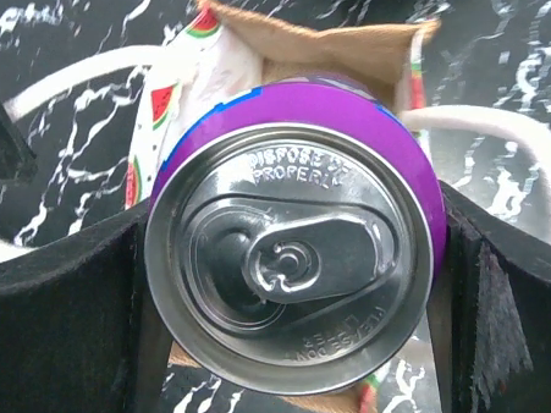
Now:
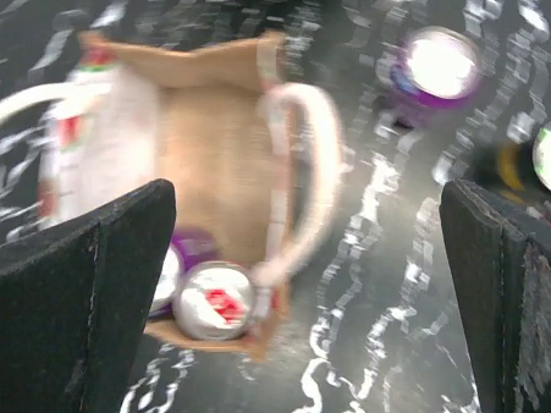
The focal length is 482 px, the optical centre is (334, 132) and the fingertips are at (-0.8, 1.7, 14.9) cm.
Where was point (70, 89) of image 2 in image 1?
[163, 54]
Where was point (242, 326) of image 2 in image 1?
[355, 382]
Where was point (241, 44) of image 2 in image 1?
[382, 29]
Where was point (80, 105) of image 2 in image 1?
[171, 76]
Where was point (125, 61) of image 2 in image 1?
[227, 27]
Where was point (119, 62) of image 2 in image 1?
[221, 28]
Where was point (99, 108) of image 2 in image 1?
[192, 78]
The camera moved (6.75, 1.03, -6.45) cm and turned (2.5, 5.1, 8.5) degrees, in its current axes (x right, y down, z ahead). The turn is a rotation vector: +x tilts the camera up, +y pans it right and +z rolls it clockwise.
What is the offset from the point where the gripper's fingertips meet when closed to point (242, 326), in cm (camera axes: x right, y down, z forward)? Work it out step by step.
Match in image 1: (355, 382)
Lens distortion: small
With the camera's turn undone = (355, 382) rotated by (-2.5, -5.1, -8.5) degrees = (351, 406)
Shift in x = 351 - 242 = 109 px
Pixels from centre = 351 - 334 = 17 px
Depth = (focal length * move right - pixels from centre * move ahead) / shift = (482 * 6.75 - 17 * (-6.45)) / 109 = (3253.5 - (-109.65)) / 109 = 3363.15 / 109 = 30.9 cm
Right of the camera = (x - centre x) * depth / focal length = (242 - 334) * 30.9 / 482 = -5.9 cm
Down from the camera = (y - centre y) * depth / focal length = (326 - 132) * 30.9 / 482 = 12.4 cm
Offset = (right, down, depth) - fingertips = (-5.9, 12.4, 30.9) - (-0.8, 1.7, 14.9) = (-5.1, 10.7, 16.0) cm
Between the fingers? no
